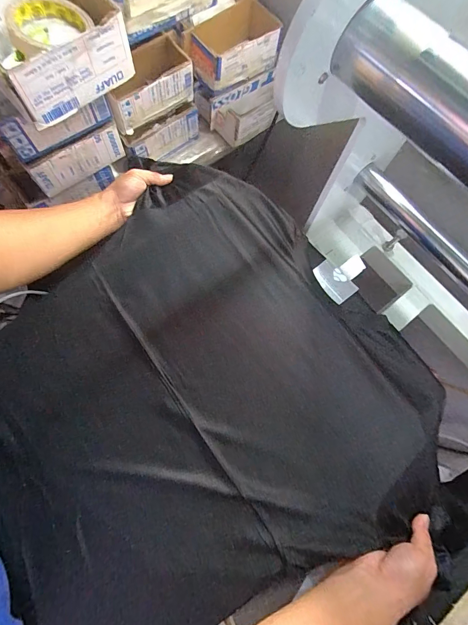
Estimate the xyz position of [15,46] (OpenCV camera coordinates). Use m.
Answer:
(-0.248, -0.303, 0.347)

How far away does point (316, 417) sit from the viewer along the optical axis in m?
0.439

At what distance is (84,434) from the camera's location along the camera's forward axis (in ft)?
1.341

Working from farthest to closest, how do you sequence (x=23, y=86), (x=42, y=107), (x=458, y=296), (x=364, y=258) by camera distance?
(x=364, y=258)
(x=458, y=296)
(x=42, y=107)
(x=23, y=86)

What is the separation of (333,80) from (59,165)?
441mm

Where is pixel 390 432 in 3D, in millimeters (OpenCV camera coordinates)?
(192, 144, 439)

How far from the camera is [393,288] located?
2.084 feet

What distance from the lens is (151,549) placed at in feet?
1.251

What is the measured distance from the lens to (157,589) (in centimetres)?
37.1

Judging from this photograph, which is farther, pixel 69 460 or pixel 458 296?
pixel 458 296

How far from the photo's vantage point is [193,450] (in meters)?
0.407

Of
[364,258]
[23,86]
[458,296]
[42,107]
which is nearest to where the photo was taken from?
[23,86]

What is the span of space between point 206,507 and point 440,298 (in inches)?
19.85

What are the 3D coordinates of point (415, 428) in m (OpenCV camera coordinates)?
(0.223, 0.140, 0.441)

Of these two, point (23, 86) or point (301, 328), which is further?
point (301, 328)

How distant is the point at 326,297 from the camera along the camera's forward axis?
482 mm

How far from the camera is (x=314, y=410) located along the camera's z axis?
1.446ft

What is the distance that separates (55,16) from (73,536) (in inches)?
23.78

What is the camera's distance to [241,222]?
1.591 ft

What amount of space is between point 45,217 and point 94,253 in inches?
3.20

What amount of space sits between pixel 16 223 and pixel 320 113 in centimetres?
35.0

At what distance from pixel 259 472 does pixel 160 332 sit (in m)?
0.203

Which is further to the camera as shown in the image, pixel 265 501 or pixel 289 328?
pixel 289 328
